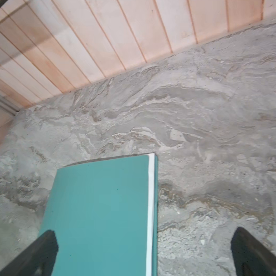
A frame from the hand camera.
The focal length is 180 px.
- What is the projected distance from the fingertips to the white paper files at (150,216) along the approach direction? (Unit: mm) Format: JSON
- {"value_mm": 132}
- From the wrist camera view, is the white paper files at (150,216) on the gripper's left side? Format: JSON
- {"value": false}
